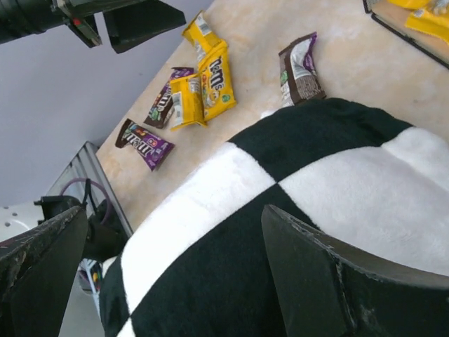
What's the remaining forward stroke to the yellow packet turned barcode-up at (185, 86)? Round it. about 15 in
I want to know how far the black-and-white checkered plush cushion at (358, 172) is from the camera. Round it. about 8 in
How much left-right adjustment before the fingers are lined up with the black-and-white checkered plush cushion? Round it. right 5 in
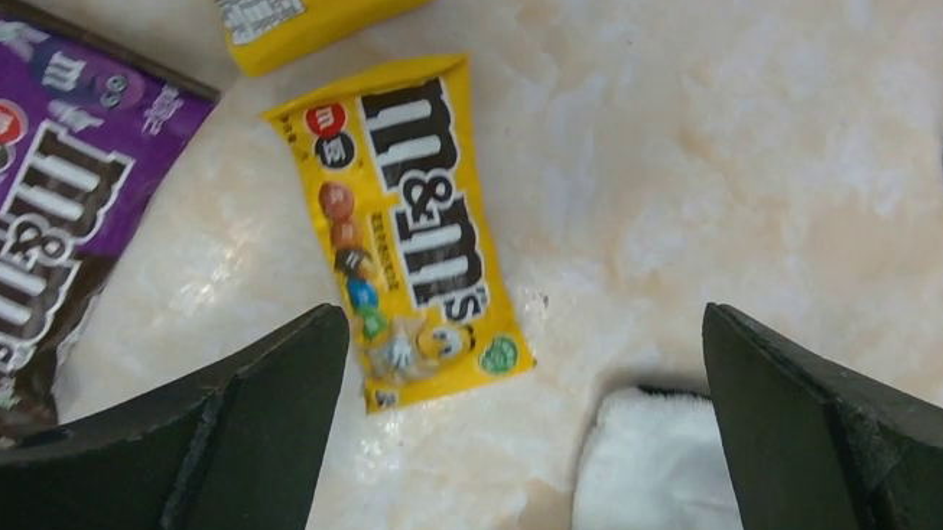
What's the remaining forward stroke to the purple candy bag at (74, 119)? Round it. about 2 in
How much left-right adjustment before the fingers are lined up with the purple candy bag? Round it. left 5 in
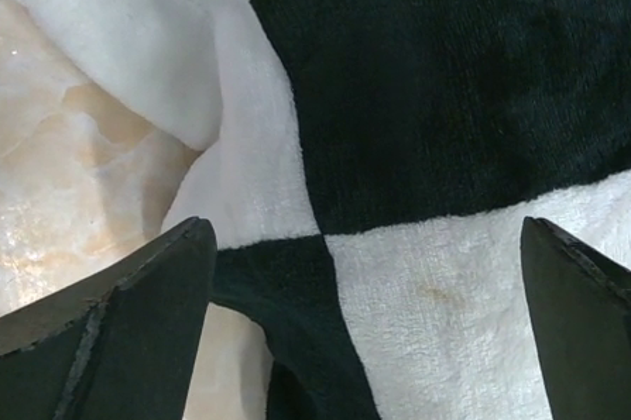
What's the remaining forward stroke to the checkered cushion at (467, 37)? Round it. about 2 in
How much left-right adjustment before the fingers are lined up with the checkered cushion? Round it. right 1 in
